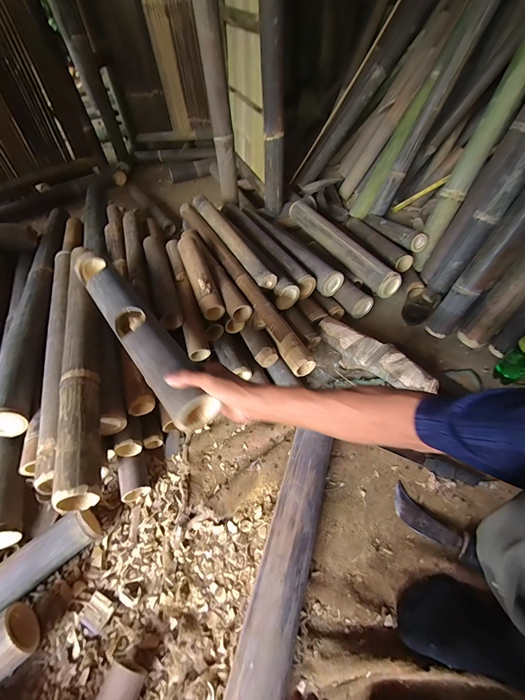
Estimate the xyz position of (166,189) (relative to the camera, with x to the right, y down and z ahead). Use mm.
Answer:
(-473, -790, 1511)

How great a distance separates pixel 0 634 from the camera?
1.463 feet

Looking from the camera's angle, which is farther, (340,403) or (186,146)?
(186,146)

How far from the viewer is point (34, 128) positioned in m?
1.322

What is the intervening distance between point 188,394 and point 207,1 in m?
0.965

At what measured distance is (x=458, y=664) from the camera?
0.446 meters

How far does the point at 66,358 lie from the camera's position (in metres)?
0.594

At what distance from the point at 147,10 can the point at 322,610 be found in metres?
2.152

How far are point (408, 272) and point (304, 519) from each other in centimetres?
76.1

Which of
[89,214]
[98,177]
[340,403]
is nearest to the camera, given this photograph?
[340,403]

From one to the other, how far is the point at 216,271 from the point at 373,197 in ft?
2.482

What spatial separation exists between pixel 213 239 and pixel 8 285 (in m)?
0.651

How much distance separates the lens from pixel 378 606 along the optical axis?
512 millimetres

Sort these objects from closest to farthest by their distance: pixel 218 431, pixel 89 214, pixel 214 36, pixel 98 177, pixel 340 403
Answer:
pixel 340 403 → pixel 218 431 → pixel 214 36 → pixel 89 214 → pixel 98 177

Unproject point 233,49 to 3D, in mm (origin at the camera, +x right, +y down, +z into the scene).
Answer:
(-115, -1180, 1211)

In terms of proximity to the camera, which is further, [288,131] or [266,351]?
[288,131]

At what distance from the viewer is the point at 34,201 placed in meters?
1.318

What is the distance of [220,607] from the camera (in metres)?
0.518

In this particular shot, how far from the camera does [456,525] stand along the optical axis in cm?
56.9

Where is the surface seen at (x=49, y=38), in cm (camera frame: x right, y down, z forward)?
(-80.8, -118.1, 116.8)

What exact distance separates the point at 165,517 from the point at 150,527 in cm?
3.0

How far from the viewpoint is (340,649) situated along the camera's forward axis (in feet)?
1.549
